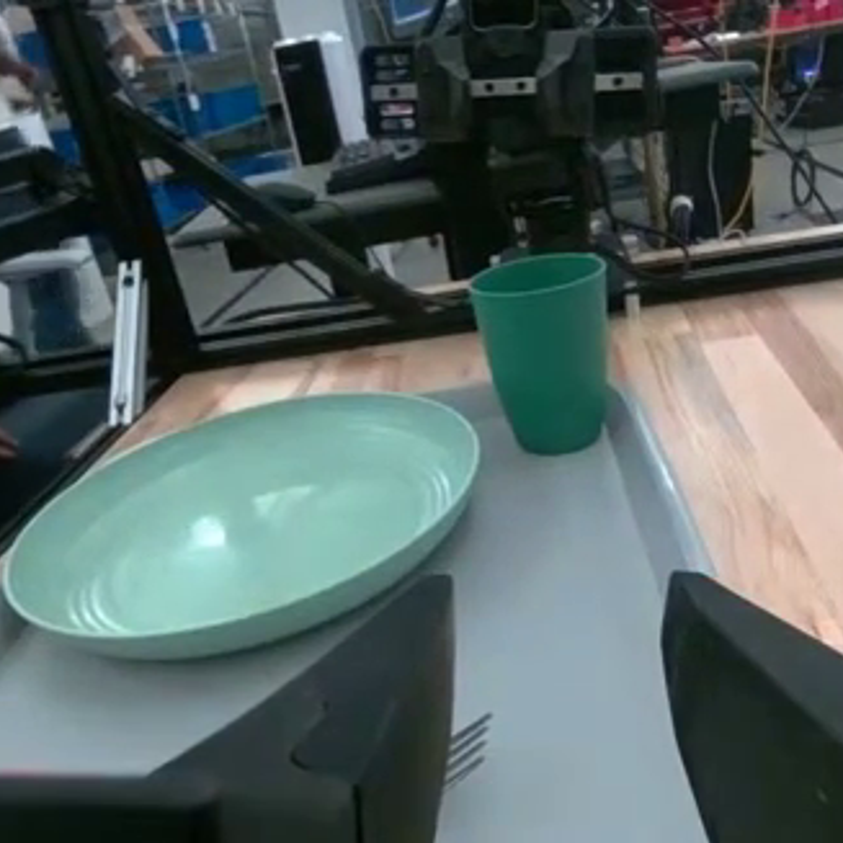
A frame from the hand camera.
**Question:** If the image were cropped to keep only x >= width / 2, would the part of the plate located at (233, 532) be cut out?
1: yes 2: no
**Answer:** 1

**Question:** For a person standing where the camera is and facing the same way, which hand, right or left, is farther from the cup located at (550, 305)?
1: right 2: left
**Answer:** 2

